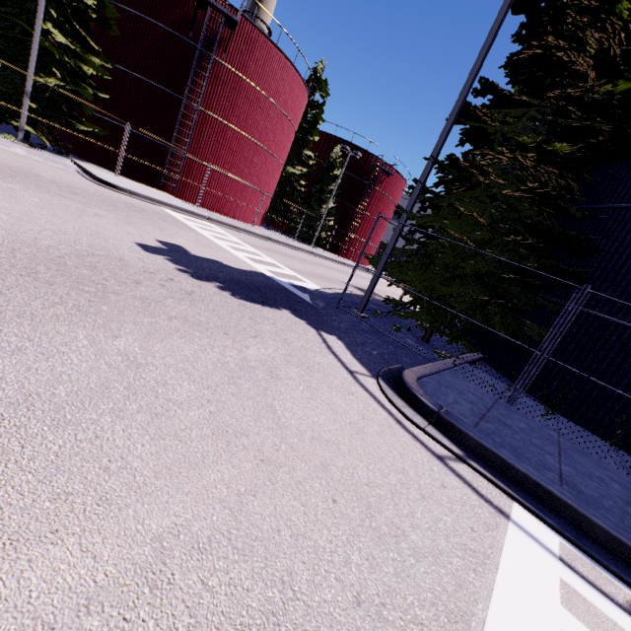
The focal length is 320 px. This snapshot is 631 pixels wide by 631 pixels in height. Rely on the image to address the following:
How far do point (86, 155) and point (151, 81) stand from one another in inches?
255

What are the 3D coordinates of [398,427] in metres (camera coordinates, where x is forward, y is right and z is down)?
(4.64, 1.23, 1.65)

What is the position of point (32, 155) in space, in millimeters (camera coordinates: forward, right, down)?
(14078, -12648, -7149)

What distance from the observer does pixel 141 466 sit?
2.39 m

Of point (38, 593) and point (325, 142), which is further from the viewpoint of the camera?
point (325, 142)

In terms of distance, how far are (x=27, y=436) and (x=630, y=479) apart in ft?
29.5

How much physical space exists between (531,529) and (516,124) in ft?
30.4

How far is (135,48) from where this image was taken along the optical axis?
19.3m

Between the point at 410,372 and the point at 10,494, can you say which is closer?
the point at 10,494

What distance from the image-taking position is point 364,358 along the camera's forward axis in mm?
6938

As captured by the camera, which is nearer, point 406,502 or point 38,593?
point 38,593

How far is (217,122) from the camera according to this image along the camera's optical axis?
21.9 metres

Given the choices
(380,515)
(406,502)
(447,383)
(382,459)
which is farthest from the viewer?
(447,383)

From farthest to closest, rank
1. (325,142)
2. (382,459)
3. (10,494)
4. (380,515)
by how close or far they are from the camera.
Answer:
(325,142) → (382,459) → (380,515) → (10,494)

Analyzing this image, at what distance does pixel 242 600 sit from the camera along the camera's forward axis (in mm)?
1860

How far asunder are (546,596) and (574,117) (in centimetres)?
1063

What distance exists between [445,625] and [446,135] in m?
10.4

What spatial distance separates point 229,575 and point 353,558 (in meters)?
0.97

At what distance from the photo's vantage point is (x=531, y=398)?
948cm

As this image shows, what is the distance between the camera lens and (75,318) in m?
3.83

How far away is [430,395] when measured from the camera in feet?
18.5

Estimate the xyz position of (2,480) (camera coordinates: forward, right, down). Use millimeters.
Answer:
(1929, -1914, 1010)

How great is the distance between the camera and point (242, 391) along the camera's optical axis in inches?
151
